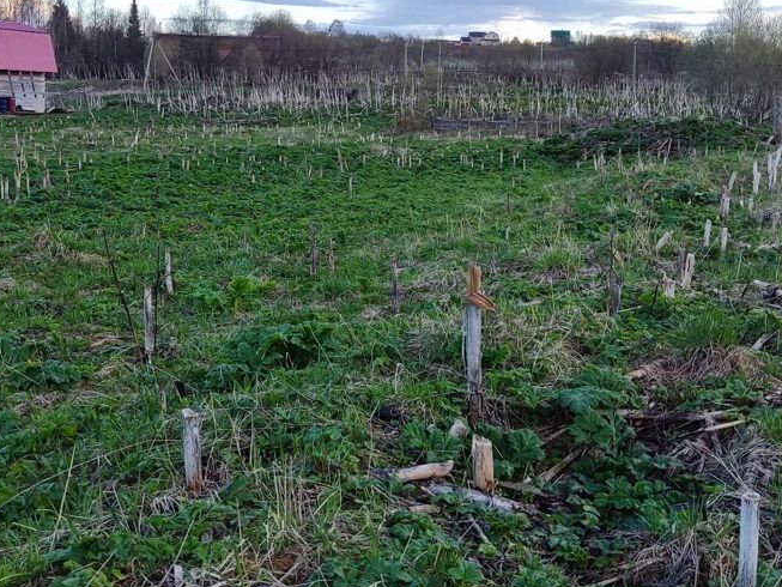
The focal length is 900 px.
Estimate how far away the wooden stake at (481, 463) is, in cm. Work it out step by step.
Endpoints: (481, 436), (484, 491)
Physical size ≈ 24.7 cm
Size in pixels = √((484 − 481)² + (491 − 436)²) = 55 px
Depth = focal length × physical size / size in pixels = 900 × 24.7 / 55 = 404.2 cm
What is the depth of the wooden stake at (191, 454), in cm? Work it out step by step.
Endpoints: (191, 408), (193, 491)
Physical size ≈ 35.4 cm
Size in pixels = √((193 − 191)² + (491 − 408)²) = 83 px
Depth = focal length × physical size / size in pixels = 900 × 35.4 / 83 = 383.9 cm
